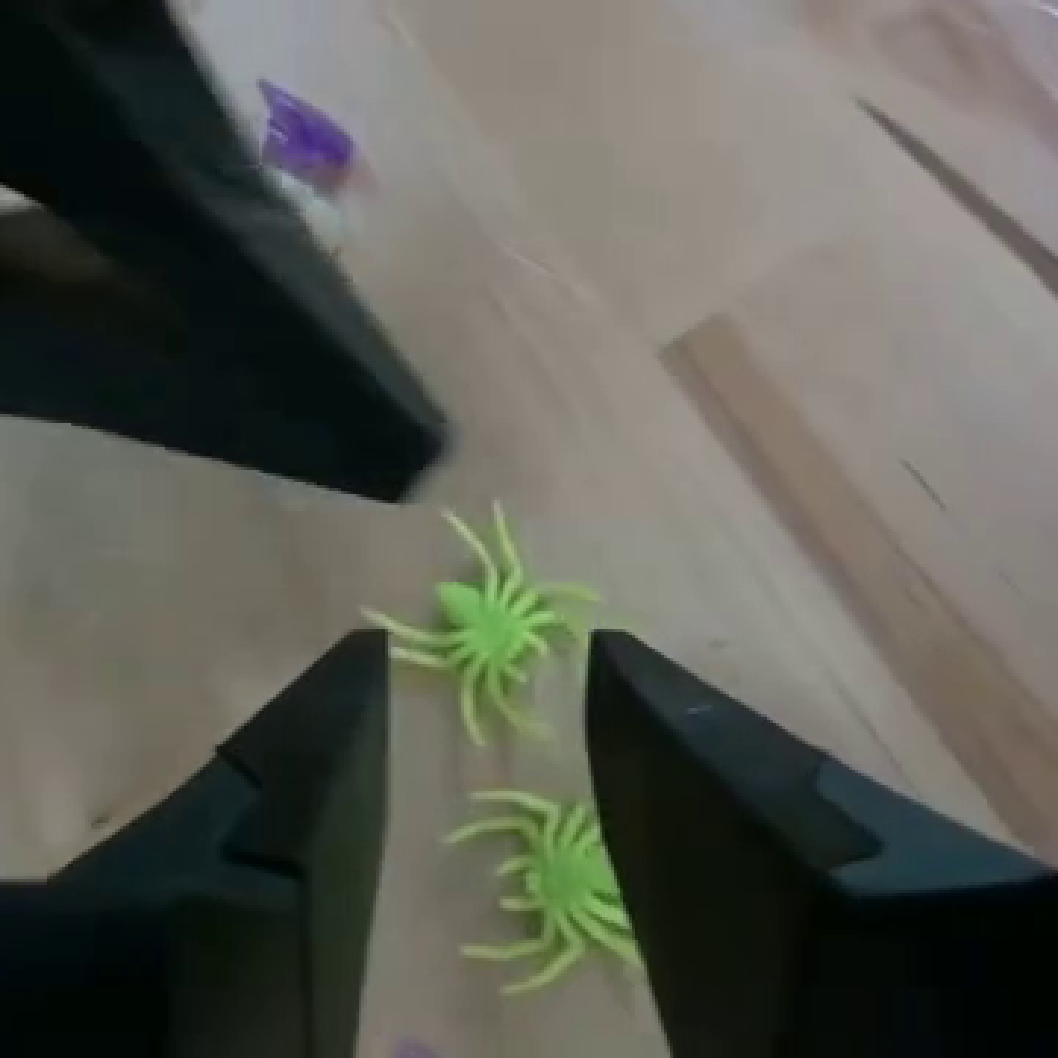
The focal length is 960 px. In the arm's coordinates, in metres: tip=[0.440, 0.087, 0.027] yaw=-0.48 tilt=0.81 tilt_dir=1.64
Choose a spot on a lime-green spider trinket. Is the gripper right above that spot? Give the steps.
Lime-green spider trinket: at (571, 886)
Going straight down, the gripper lands at: (585, 711)
Offset right in the image ~ -0.003 m
Offset up in the image ~ -0.023 m
Image right, in the arm's axes = (cos(yaw), sin(yaw)) = (cos(-0.48), sin(-0.48)) = (0.887, -0.462)
Image up, in the arm's axes = (-sin(yaw), cos(yaw)) = (0.462, 0.887)
Move = offset right * image right + offset up * image up = -0.003 * (0.887, -0.462) + (-0.023) * (0.462, 0.887) = (-0.013, -0.019) m
New position = tip + move = (0.440, 0.087) + (-0.013, -0.019) = (0.427, 0.068) m
Length of the move = sqrt((-0.013)**2 + (-0.019)**2) = 0.023 m
Lined up (within 0.02 m)? 0.023 >= 0.02, so no
